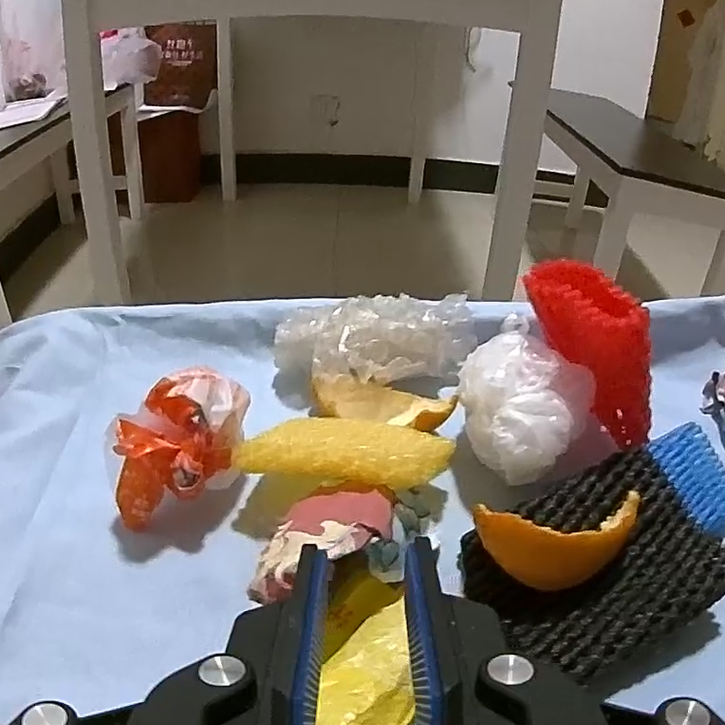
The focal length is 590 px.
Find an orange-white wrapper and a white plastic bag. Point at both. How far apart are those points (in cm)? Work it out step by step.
Orange-white wrapper: pixel (173, 439), depth ≈ 21.3 cm
White plastic bag: pixel (519, 401), depth ≈ 22.7 cm
Difference across the image ≈ 13.5 cm
Depth difference = 22.7 - 21.3 = 1.4 cm
Total distance = √(difference across the image² + depth difference²) = √(13.5² + 1.4²) = 13.6 cm
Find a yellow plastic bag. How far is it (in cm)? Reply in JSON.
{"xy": [362, 686], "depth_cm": 15.3}
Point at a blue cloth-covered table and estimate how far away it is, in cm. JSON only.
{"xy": [59, 582], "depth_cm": 19.9}
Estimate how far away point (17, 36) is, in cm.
111.7
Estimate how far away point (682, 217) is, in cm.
87.0
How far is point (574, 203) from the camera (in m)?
1.73
